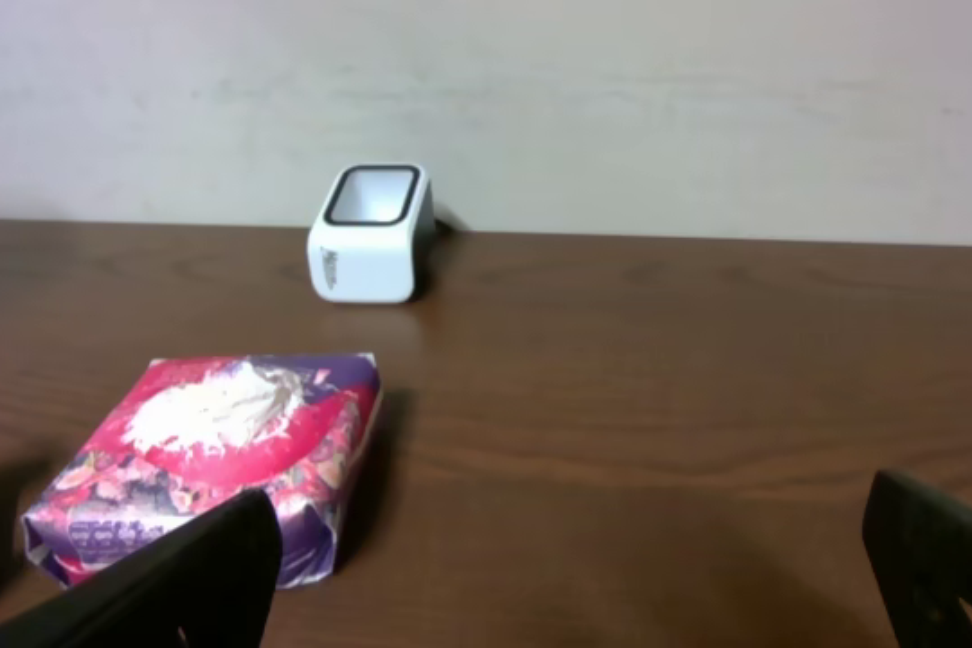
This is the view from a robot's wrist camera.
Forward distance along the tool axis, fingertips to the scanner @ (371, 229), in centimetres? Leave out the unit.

38.6

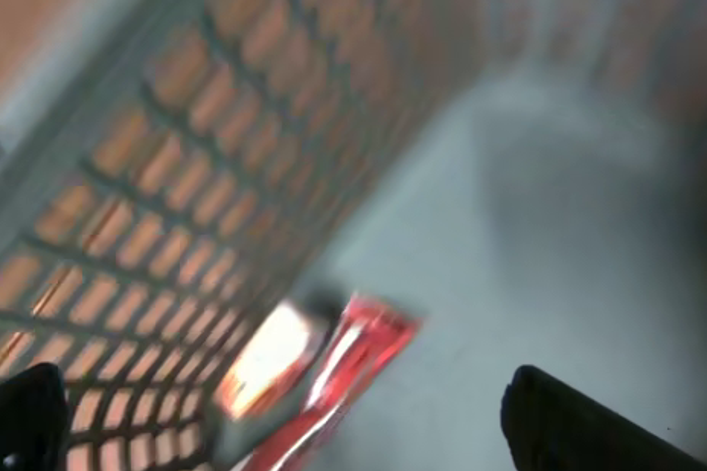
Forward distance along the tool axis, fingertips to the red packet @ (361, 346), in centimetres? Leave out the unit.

18.3

